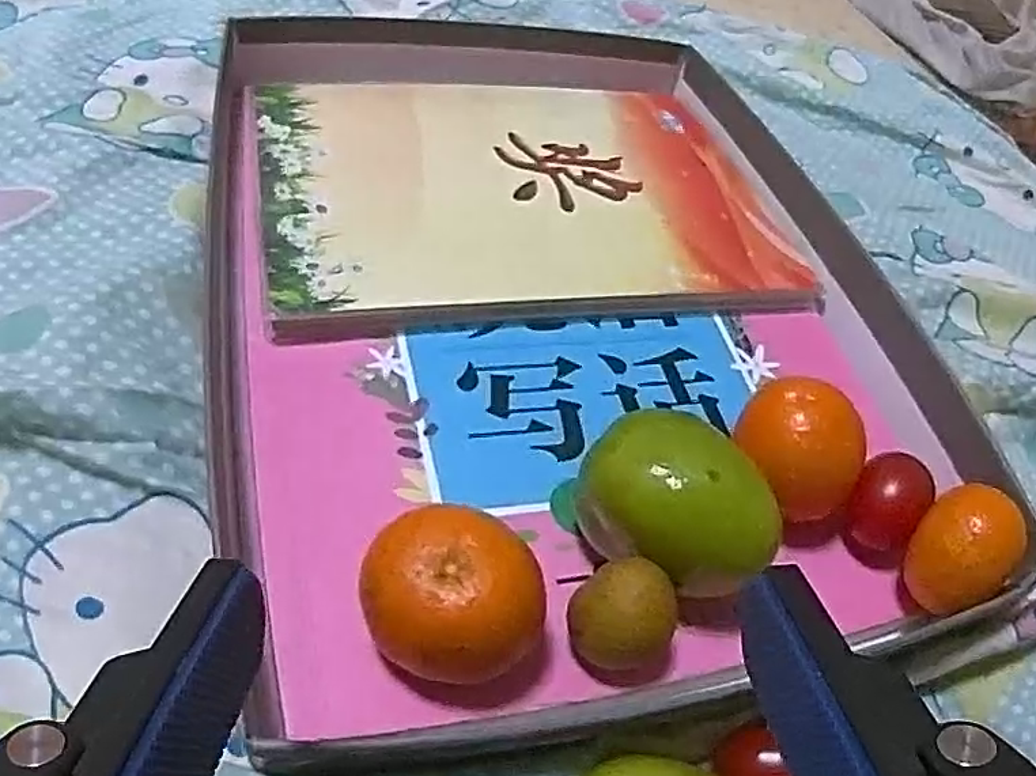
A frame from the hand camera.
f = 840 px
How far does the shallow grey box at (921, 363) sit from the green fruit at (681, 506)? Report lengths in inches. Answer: About 5 in.
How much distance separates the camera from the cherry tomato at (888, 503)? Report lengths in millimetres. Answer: It's roughly 221 mm from the lens.
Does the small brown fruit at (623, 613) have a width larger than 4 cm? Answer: Nope
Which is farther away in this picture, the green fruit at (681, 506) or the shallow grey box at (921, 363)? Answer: The shallow grey box is further away.
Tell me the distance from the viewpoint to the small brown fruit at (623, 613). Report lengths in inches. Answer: Close to 7 in.
